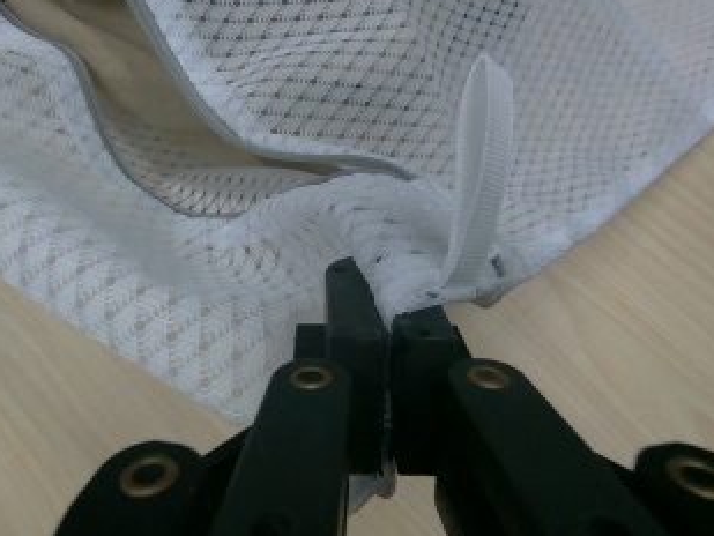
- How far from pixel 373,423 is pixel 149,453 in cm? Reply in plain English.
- Looks like 3.6 centimeters.
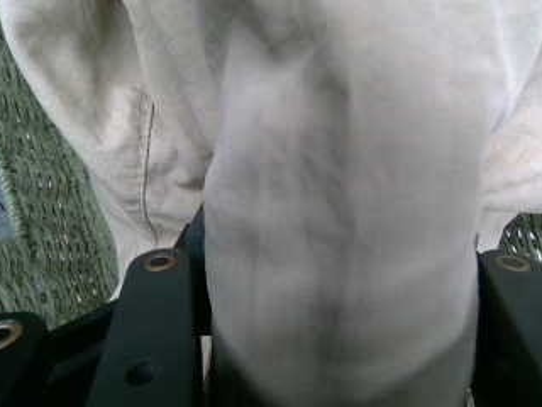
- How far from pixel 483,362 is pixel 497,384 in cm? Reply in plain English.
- Looks like 0.5 centimeters.
